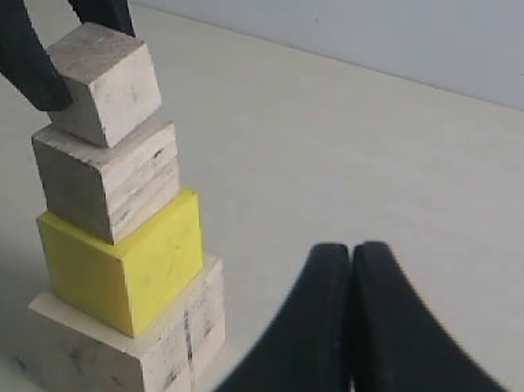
Please work out how wide the small wood cube located at (104, 66) is. around 1.7 in
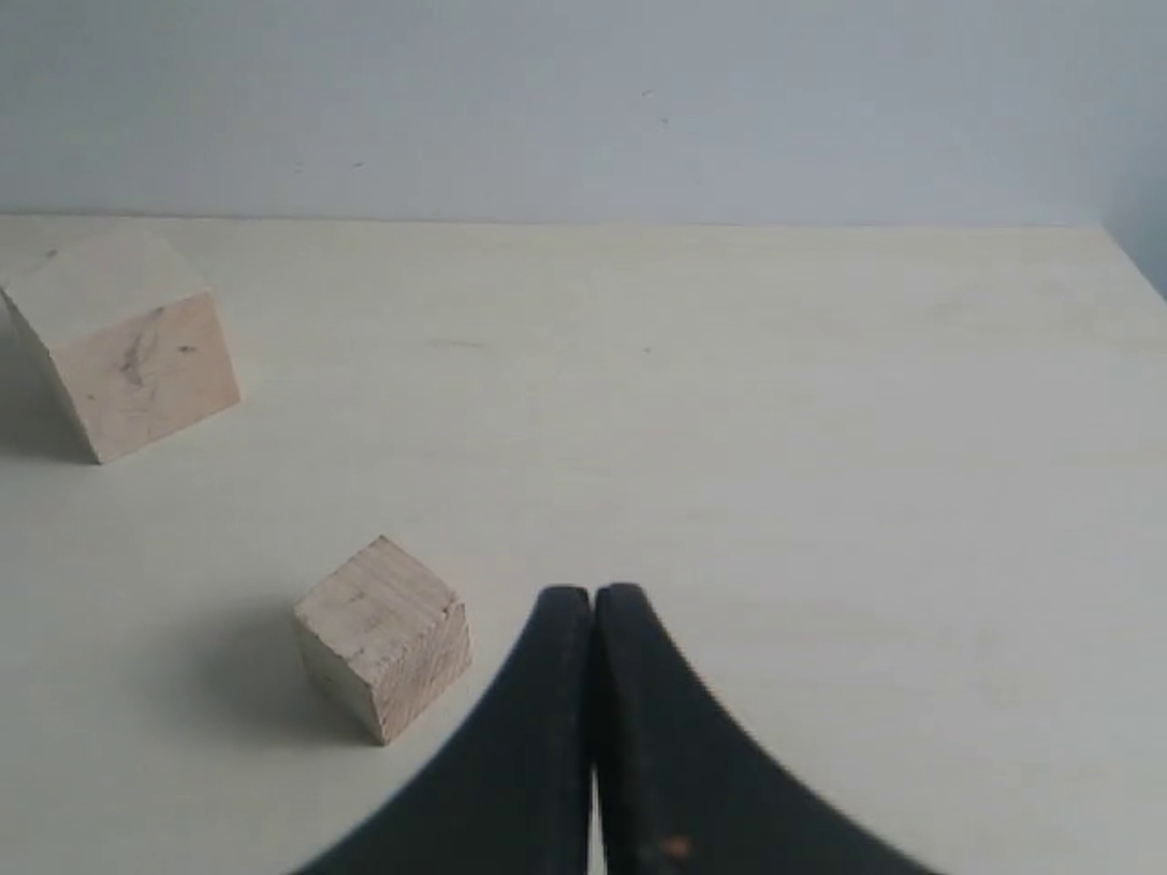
Please work out how wide the medium pale bare-wood cube located at (383, 633) is. around 2.7 in
